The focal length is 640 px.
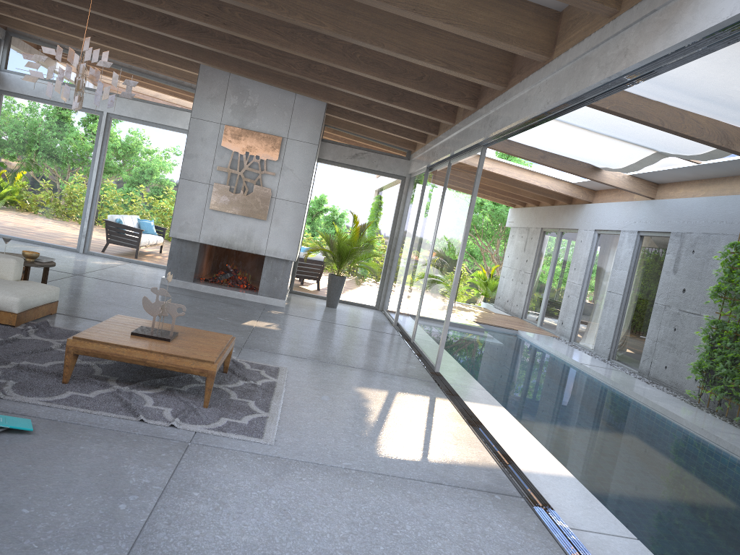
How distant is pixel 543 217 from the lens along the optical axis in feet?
55.5

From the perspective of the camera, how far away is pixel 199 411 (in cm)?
448

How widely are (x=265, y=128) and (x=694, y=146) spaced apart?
6156 mm

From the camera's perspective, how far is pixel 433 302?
856 cm

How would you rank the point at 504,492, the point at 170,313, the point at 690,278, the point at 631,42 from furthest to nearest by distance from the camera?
1. the point at 690,278
2. the point at 170,313
3. the point at 504,492
4. the point at 631,42

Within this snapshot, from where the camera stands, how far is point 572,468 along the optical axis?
205 inches

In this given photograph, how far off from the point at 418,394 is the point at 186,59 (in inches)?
281

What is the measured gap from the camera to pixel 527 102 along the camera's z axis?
18.5 feet

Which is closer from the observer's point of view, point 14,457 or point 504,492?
point 14,457

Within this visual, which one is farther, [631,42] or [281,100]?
[281,100]

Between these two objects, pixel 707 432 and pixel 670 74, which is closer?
pixel 670 74

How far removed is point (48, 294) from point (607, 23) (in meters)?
5.51

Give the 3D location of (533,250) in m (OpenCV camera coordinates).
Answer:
(4.37, -0.72, 17.12)

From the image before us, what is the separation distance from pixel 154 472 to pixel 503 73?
487cm

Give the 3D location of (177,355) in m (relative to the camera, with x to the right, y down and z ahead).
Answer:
(-1.37, 0.55, 4.57)

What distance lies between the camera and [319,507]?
340 cm

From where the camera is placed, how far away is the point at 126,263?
11.9 m

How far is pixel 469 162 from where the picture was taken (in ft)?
26.4

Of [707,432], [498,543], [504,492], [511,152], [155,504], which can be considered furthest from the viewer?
[511,152]

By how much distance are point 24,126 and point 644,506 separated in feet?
39.2

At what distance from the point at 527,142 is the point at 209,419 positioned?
769 cm

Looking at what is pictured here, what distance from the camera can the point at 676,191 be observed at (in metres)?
11.0

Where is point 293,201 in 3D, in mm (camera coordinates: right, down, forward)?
(-1227, -1227, 10316)
